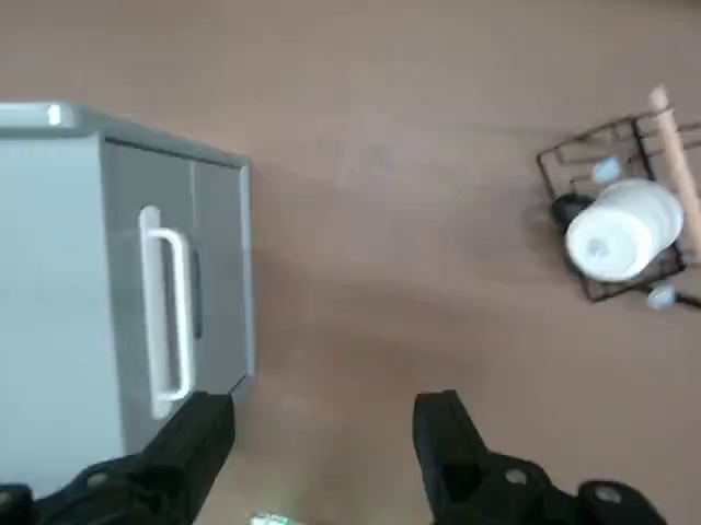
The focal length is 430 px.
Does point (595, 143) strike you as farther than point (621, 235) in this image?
Yes

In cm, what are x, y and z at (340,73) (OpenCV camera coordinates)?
(-1.9, -27.3, 59.6)

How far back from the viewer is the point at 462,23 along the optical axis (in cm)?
57.0

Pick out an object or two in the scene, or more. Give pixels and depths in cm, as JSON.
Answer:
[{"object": "pale bar handle", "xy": [165, 317], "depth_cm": 41.1}]

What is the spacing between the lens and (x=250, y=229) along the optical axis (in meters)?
0.638

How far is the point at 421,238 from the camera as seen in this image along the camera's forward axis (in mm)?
619

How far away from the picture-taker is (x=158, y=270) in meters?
0.397

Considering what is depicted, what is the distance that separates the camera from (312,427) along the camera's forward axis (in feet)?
2.234

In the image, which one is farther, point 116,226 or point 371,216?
point 371,216

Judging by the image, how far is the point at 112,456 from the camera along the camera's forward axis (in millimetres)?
360

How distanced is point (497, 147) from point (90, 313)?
0.525 m

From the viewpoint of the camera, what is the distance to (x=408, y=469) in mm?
676

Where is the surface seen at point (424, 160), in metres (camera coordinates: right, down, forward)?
(0.100, -0.152, 0.602)

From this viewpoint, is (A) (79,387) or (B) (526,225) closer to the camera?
(A) (79,387)

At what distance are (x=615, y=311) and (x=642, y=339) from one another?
5.9 cm

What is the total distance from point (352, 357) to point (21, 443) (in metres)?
0.408

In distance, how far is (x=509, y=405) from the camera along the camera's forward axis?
0.643m

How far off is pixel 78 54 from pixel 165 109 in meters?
0.156
